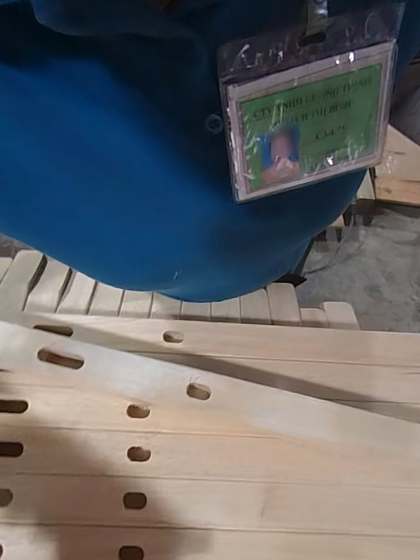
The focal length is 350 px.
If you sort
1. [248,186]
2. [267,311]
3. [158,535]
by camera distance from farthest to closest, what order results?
[267,311] → [158,535] → [248,186]

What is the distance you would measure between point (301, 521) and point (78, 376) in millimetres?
214

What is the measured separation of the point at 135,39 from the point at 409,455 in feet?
1.11

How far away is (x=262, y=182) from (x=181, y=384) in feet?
0.55

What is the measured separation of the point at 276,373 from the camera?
0.33 meters

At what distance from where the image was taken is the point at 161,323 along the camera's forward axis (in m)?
0.35

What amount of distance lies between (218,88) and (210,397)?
21.7cm

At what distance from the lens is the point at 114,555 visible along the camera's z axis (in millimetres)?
274

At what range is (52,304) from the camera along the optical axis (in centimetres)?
38.8

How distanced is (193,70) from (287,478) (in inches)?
11.98

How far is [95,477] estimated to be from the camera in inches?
11.44

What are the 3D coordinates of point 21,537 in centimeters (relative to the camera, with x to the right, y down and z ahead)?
(-14.4, 19.7, 27.1)

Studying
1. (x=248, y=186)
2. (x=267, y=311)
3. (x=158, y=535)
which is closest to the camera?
(x=248, y=186)

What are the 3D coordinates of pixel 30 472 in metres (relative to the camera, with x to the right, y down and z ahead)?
(-0.147, 0.158, 0.290)

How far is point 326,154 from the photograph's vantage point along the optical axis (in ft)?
0.70

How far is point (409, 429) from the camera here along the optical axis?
0.919ft

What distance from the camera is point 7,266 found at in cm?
41.7

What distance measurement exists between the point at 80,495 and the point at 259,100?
1.036 feet

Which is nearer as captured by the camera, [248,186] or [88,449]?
[248,186]

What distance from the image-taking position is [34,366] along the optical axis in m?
0.28

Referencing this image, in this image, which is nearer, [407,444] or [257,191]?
[257,191]

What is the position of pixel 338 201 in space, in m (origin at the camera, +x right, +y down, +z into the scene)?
(0.094, -0.057, 0.255)

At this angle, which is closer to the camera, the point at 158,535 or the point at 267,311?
the point at 158,535
